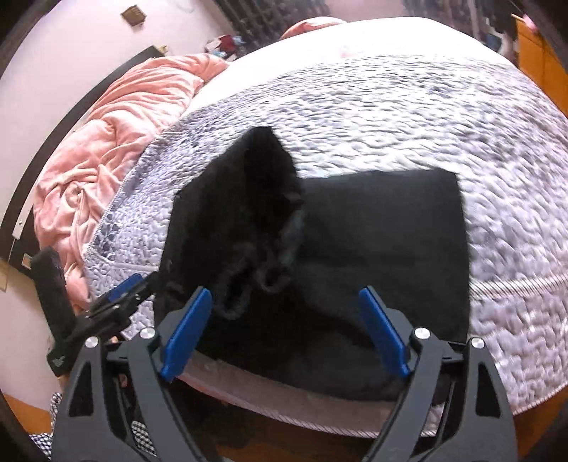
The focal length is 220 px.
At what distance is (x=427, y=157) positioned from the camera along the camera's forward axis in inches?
8.78

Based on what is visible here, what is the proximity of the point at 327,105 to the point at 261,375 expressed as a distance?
1.430 ft

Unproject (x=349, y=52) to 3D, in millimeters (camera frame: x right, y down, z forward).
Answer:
(201, -569, 489)

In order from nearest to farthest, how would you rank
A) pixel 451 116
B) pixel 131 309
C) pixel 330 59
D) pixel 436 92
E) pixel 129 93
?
1. pixel 131 309
2. pixel 451 116
3. pixel 436 92
4. pixel 330 59
5. pixel 129 93

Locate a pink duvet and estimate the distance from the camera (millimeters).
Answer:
(117, 142), 543 millimeters

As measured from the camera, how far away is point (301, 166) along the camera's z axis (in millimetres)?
302

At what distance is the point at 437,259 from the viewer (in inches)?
6.64

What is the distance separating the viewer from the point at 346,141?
0.943 ft

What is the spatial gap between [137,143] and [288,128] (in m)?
0.547

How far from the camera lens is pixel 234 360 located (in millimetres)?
212

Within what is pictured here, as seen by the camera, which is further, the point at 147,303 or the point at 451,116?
the point at 147,303

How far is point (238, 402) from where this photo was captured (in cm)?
20.1

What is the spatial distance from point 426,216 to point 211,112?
68.1cm

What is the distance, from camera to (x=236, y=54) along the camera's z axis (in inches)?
64.63

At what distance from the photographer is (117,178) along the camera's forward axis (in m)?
0.522

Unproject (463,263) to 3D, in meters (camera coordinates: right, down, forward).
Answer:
(0.169, 0.029, 0.154)

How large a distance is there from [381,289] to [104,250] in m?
0.663

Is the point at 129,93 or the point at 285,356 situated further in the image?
the point at 129,93
